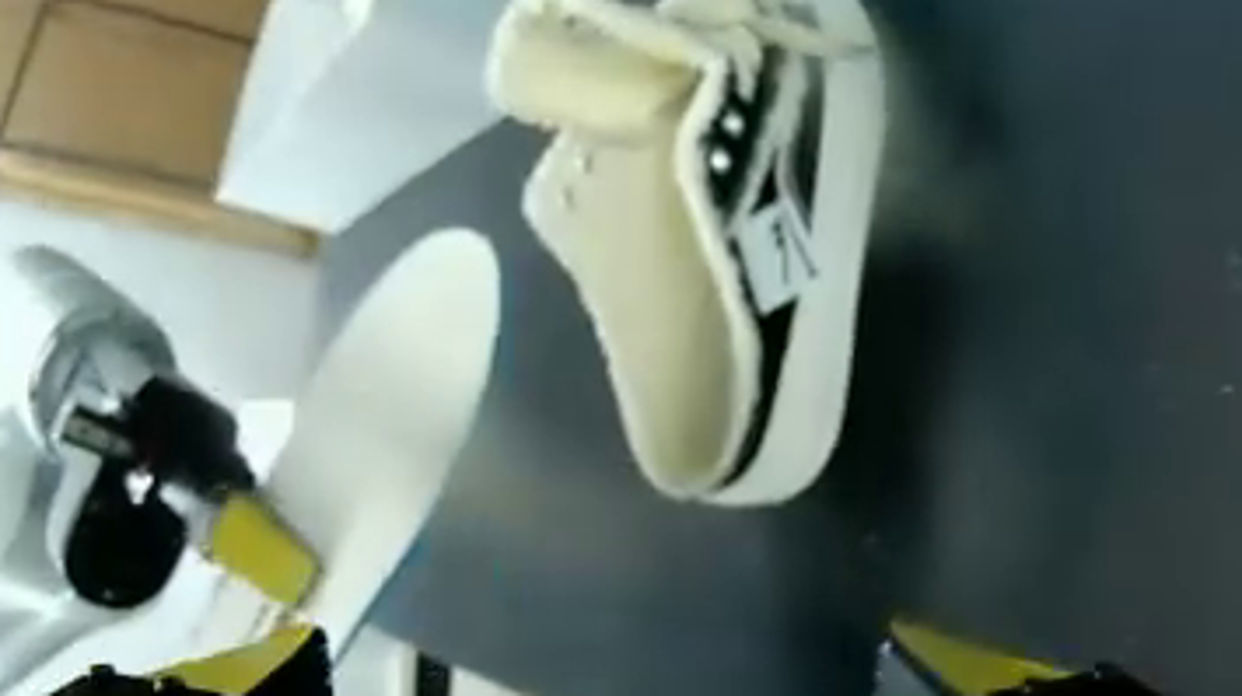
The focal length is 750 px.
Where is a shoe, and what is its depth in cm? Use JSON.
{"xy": [701, 190], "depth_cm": 22.5}
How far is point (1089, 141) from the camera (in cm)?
21.8
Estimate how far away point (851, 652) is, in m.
0.26
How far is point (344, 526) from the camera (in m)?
0.23
